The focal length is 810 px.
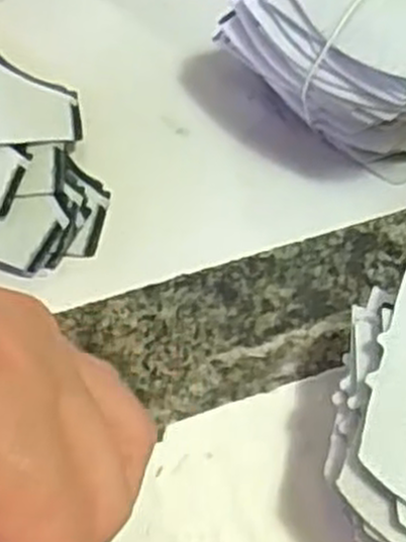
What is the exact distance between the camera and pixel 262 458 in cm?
28.0

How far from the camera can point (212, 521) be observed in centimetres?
27.0

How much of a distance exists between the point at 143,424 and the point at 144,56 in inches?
9.05

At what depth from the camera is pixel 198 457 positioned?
0.918 ft

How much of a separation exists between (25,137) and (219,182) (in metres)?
0.086

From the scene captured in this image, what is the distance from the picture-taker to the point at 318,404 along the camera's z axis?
0.947 ft

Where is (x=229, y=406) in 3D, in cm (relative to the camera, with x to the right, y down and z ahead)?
(1.0, 4.8, 28.8)

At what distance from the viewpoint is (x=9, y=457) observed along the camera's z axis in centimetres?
16.8

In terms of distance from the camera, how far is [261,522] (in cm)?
27.0

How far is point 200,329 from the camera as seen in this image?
11.87 inches

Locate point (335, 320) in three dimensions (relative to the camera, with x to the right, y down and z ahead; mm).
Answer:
(51, 19, 304)

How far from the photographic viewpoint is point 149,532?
268mm

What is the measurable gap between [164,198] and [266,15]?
9.2 cm

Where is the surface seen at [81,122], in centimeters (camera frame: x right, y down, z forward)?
(-5.5, -6.8, 37.3)

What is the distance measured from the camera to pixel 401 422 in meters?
0.235

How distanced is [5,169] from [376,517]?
8.35 inches

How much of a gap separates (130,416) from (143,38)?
0.798 feet
